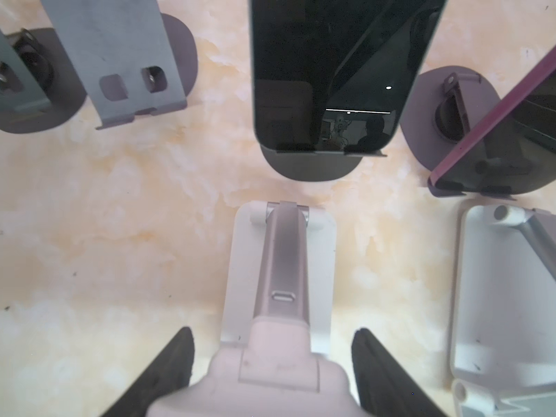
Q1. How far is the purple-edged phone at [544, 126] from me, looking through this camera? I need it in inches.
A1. Roughly 4.5 inches.

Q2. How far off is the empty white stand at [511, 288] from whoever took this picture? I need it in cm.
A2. Roughly 16.4 centimetres.

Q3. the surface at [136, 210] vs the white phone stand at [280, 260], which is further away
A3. The surface at [136, 210].

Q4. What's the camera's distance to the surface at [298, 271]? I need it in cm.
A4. Roughly 9.7 centimetres.

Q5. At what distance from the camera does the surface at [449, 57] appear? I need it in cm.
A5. Roughly 19.2 centimetres.

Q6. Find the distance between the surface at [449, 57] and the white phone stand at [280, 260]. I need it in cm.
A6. Roughly 21.3 centimetres.

